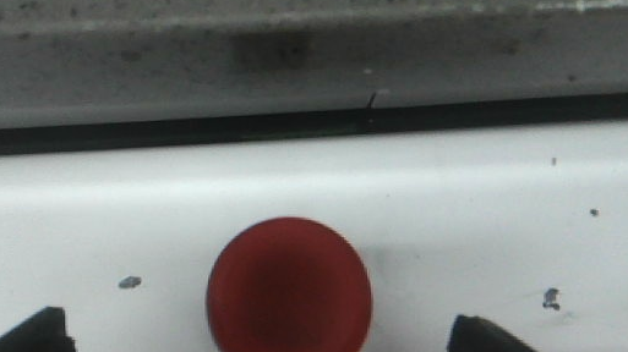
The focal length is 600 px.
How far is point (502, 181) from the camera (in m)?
0.222
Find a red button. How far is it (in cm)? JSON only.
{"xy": [288, 301], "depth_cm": 14.0}
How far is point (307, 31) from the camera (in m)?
0.137
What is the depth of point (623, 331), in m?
0.208
